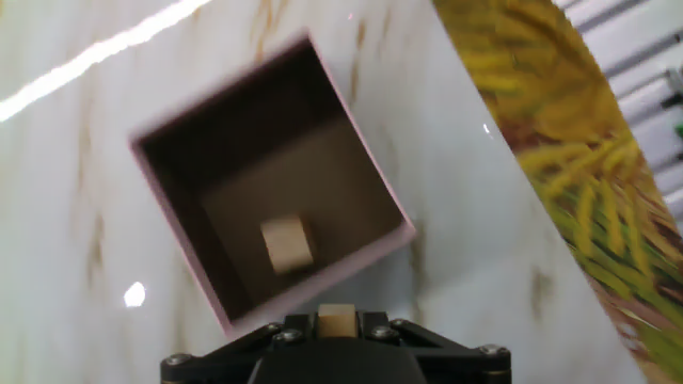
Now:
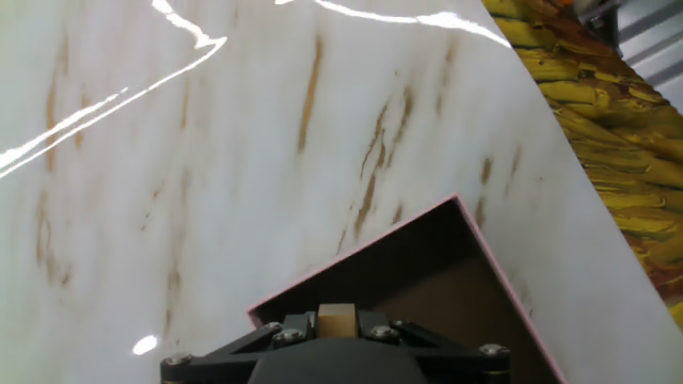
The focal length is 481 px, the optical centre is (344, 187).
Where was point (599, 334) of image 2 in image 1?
[456, 182]
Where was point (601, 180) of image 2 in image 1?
[460, 46]
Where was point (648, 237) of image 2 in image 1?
[499, 94]
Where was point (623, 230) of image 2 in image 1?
[480, 91]
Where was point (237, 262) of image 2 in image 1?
[140, 128]
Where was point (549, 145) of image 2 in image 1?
[416, 15]
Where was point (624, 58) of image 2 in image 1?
out of view
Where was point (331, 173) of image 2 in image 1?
[223, 45]
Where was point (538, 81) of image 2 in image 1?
out of view
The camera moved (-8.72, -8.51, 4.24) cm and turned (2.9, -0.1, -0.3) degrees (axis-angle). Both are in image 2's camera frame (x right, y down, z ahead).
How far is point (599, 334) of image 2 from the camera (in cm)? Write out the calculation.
Same point in image 1: (456, 182)
Lens distortion: small
Corrected for the turn = (456, 182) rotated by (-2.9, 0.1, 0.3) degrees = (457, 207)
Parallax in x = 457 - 599 = -142 px
Pixels from centre = 457 - 344 = 113 px
Depth = (focal length * move right - pixels from centre * move ahead) / parallax = (481 * (-8.72) - 113 * 4.24) / (-142) = (-4194.32 - 479.12) / (-142) = -4673.44 / (-142) = 32.9 cm
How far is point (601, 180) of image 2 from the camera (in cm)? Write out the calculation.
Same point in image 1: (460, 46)
Lens distortion: small
Corrected for the turn = (460, 46) rotated by (-2.9, 0.1, 0.3) degrees = (460, 73)
Parallax in x = 460 - 601 = -141 px
Pixels from centre = 460 - 344 = 116 px
Depth = (focal length * move right - pixels from centre * move ahead) / parallax = (481 * (-8.72) - 116 * 4.24) / (-141) = (-4194.32 - 491.84) / (-141) = -4686.16 / (-141) = 33.2 cm
